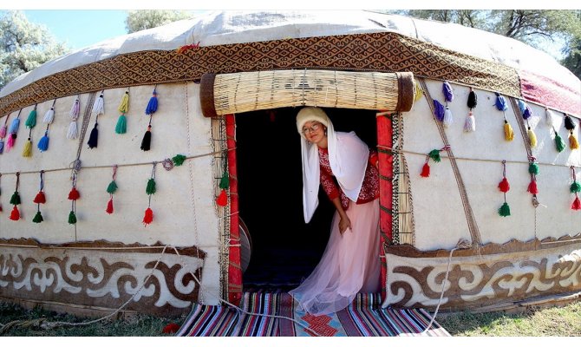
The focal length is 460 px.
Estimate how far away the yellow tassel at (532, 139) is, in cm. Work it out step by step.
Edge pixels: (529, 127), (534, 148)
Actual span: about 17.3 cm
Apparent span = sqrt((534 - 529)^2 + (148 - 127)^2) = 22 px
Depth = focal length * actual span / apparent span = 460 * 17.3 / 22 = 361.7 cm
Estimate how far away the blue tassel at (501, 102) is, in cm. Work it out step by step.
Edge pixels: (500, 94), (500, 111)
Actual span: about 13.6 cm
Apparent span = 111 - 94 = 17 px
Depth = focal length * actual span / apparent span = 460 * 13.6 / 17 = 368.0 cm
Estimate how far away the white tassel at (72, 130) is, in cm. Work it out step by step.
Edge pixels: (74, 121), (71, 139)
Actual span: about 15.3 cm
Apparent span = sqrt((74 - 71)^2 + (139 - 121)^2) = 18 px
Depth = focal length * actual span / apparent span = 460 * 15.3 / 18 = 391.0 cm
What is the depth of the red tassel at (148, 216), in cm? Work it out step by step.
Edge pixels: (150, 207), (146, 225)
Actual span: about 13.8 cm
Apparent span = sqrt((150 - 146)^2 + (225 - 207)^2) = 18 px
Depth = focal length * actual span / apparent span = 460 * 13.8 / 18 = 352.7 cm
